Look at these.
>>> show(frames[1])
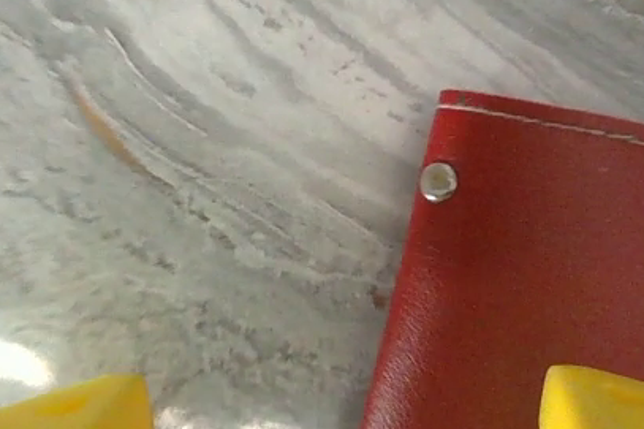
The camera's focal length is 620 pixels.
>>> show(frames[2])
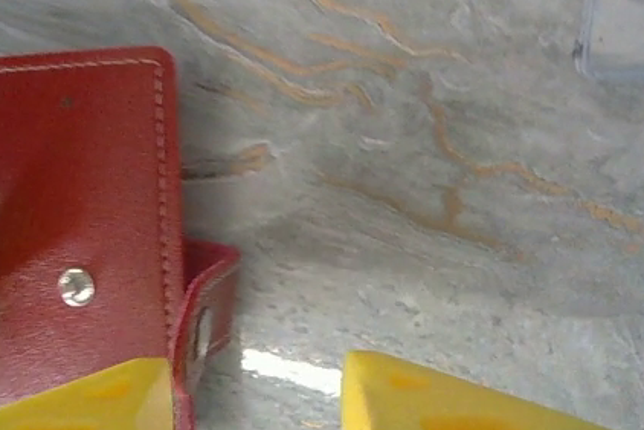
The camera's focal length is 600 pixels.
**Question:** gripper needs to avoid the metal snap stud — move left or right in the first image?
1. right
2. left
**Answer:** 2

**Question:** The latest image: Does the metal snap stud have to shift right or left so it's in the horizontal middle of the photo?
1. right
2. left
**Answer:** 1

